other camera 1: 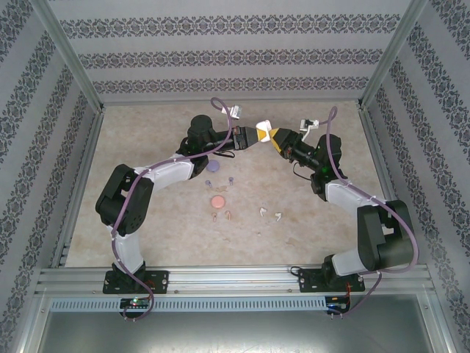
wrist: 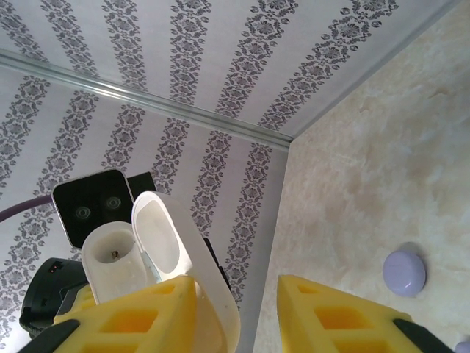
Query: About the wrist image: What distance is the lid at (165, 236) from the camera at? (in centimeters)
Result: 9.9 centimetres
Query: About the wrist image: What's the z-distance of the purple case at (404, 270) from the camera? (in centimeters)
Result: 30.7 centimetres
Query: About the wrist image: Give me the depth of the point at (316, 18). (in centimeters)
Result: 47.0 centimetres
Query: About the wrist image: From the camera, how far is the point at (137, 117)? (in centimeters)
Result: 85.0 centimetres
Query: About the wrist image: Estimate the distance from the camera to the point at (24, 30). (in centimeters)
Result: 67.8 centimetres
